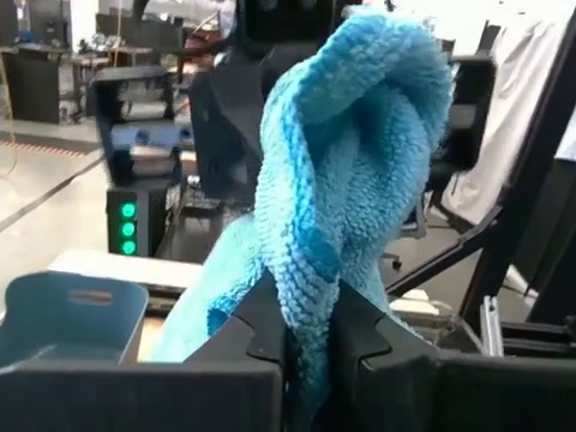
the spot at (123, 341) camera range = 21.2 in
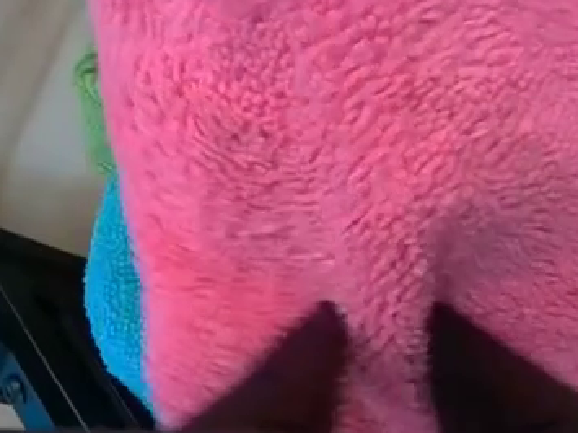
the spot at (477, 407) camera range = 2.9 in
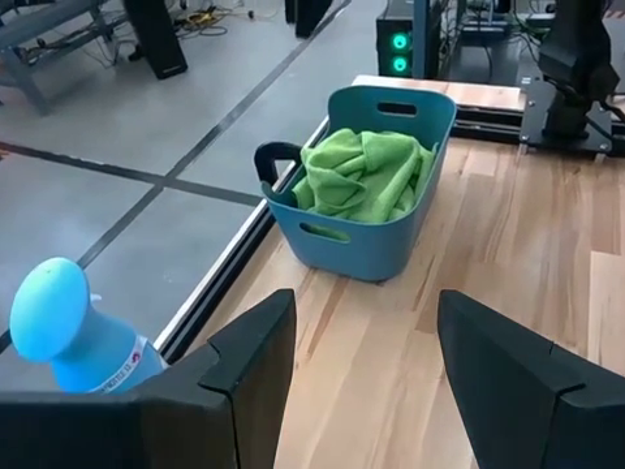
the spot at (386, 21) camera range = 81.4 in
